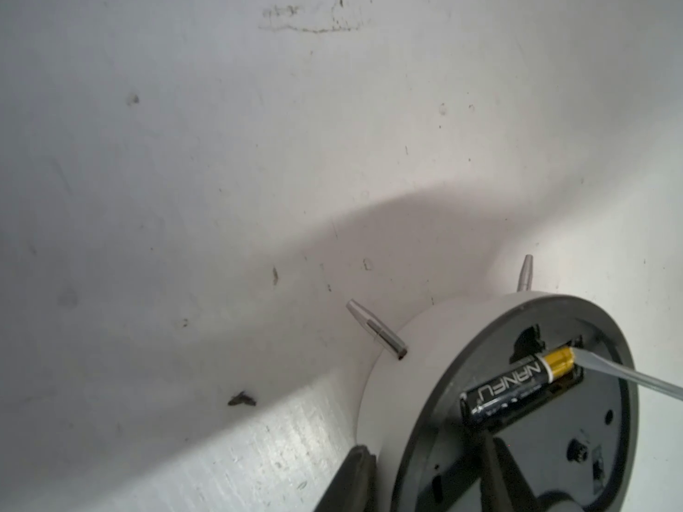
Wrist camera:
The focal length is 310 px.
Q1. How far off is pixel 22,371 from whoever took this picture? Measure in cm. Digits only.
A1. 10

Q2. Okay, pixel 203,45 versus pixel 521,131: which one's closer to the camera?
A2. pixel 203,45

Q3. Camera-to-pixel 653,295 range? Measure in cm. Digits only.
A3. 21

Q4. How far away from the viewer does pixel 29,349 sit? Measure in cm. Digits only.
A4. 10

Q5. Depth of pixel 618,357 from the viewer? Measure in cm. Digits only.
A5. 12

Q6. camera to pixel 474,120 distance pls
Measure in cm. Digits only.
A6. 15

